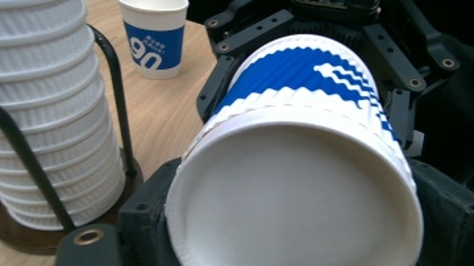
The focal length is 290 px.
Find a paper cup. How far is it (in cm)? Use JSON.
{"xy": [294, 210], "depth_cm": 6.9}
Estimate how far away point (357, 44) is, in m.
0.157
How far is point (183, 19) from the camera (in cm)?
34.2
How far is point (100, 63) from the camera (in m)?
0.375
